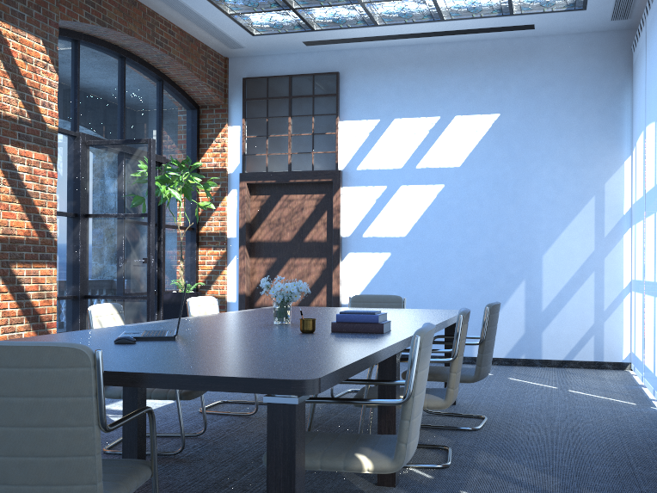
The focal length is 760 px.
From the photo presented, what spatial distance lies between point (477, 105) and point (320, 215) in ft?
7.99

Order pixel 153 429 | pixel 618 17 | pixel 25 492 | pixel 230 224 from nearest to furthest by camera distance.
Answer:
pixel 25 492 < pixel 153 429 < pixel 618 17 < pixel 230 224

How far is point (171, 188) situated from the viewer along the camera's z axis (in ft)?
28.3

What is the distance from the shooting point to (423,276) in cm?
954

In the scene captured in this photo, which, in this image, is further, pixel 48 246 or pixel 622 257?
pixel 622 257

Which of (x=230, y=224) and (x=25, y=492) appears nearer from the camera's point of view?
(x=25, y=492)

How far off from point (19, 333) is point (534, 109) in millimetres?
6279

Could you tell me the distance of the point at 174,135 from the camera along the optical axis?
32.5 feet

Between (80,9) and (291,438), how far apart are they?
19.6 feet

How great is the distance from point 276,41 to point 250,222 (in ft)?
7.76

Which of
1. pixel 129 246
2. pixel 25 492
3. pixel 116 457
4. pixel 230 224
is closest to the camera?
pixel 25 492

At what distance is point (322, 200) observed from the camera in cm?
1001

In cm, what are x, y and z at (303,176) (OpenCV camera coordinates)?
(-32, -90, 994)

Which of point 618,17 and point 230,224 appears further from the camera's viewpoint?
point 230,224

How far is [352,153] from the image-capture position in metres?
9.85

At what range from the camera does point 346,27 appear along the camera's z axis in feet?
29.7

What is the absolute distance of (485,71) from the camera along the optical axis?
9.40m

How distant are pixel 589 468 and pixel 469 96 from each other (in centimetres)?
596

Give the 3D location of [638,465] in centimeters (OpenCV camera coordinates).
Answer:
(185, 131, 446)

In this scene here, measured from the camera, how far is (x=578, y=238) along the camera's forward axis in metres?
9.03

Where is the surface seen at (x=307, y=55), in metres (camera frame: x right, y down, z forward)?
(-0.27, -2.50, 10.07)

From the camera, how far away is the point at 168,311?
28.8 ft

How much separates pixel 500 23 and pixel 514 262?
9.22ft
